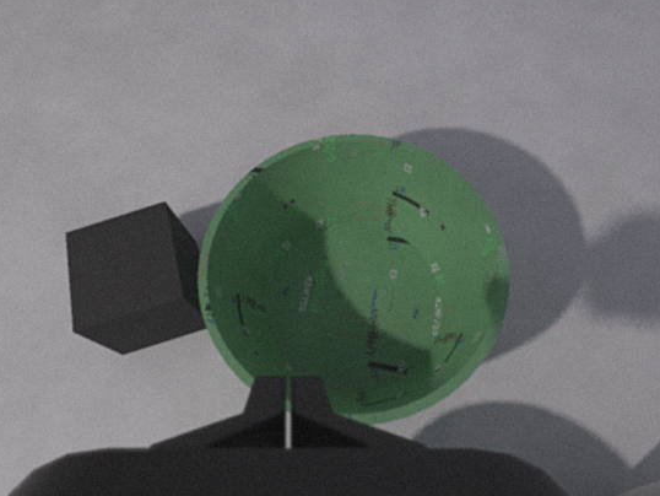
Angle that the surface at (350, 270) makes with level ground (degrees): 0
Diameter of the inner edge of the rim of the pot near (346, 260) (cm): 14.3
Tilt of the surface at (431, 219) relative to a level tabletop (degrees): 74
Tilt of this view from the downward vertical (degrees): 23
